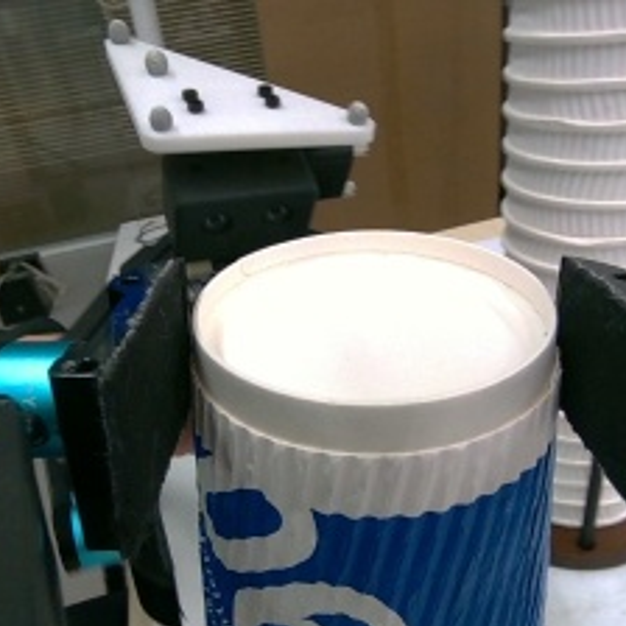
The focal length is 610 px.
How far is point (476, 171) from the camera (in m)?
2.04
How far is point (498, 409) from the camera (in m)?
0.08
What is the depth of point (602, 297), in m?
0.09
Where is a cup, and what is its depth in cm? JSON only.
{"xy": [375, 462], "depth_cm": 7.7}
